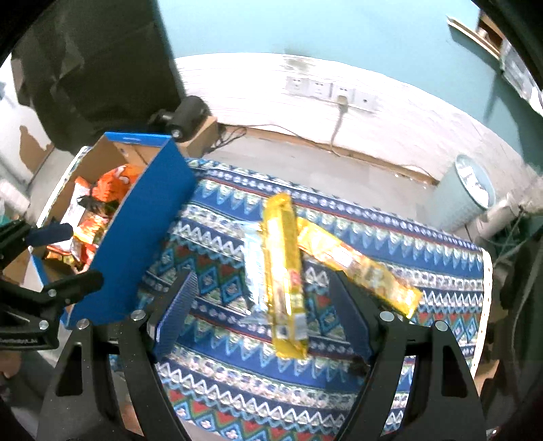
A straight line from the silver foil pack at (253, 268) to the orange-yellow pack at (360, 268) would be 14cm long.
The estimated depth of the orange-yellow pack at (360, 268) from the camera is 26cm.
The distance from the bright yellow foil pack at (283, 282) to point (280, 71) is 73cm.
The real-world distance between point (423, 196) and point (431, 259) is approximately 67cm.
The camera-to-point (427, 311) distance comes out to 23cm.
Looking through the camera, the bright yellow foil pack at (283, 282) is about 24cm away.
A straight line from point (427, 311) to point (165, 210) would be 45cm long.
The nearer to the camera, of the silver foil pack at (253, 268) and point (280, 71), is the silver foil pack at (253, 268).
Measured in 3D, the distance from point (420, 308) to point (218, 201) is 38cm.
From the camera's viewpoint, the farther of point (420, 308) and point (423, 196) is point (423, 196).
